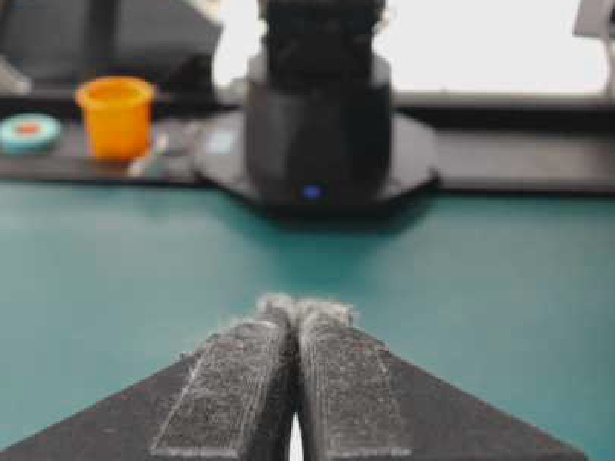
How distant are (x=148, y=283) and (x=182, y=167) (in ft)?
0.543

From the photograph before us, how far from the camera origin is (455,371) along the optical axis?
0.614 meters

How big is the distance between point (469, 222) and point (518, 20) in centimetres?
58.1

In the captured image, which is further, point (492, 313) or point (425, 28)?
point (425, 28)

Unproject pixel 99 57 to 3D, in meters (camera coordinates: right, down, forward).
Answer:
(-0.342, -0.285, 1.658)

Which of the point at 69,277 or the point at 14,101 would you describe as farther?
the point at 14,101

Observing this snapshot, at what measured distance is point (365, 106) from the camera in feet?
2.449

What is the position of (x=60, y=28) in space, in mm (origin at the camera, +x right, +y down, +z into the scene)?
(-436, -356, 1777)

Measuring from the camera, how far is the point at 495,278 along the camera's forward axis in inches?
28.14

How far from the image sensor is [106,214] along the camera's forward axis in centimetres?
77.7

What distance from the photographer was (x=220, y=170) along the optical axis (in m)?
0.803

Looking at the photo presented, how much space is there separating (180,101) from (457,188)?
274 mm

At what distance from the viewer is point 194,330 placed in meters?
0.645

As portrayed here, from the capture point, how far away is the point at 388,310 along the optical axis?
0.673m

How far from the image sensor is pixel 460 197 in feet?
2.712

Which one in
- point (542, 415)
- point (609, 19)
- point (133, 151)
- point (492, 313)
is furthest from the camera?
point (609, 19)

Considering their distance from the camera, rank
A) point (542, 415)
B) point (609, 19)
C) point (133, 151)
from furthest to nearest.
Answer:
point (609, 19), point (133, 151), point (542, 415)

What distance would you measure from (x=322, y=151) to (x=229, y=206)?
94mm

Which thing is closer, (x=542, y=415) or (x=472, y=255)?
(x=542, y=415)

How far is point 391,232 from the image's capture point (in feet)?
2.524

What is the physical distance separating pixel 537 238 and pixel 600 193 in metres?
0.101

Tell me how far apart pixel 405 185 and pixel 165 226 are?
189 millimetres

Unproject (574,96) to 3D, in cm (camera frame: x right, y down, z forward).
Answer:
(26.5, -13.2, 99.5)
